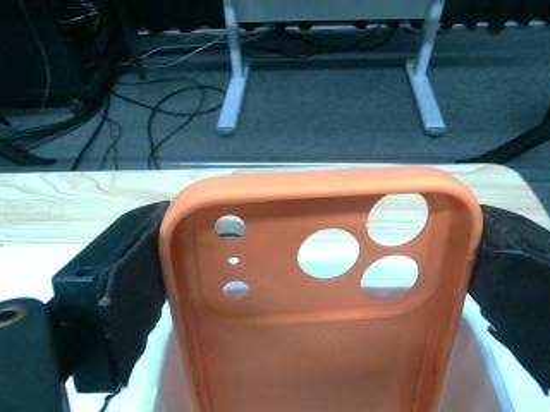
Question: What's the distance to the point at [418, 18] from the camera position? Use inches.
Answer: It's 54.6in away.

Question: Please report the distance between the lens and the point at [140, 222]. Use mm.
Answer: Roughly 83mm.

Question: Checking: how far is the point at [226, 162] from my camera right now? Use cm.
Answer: The camera is 127.9cm from the point at [226, 162].

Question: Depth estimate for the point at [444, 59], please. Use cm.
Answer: The depth is 166.2cm.

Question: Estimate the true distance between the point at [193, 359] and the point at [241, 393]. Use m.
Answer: About 0.027m apart.

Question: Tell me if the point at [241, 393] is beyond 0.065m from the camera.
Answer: yes

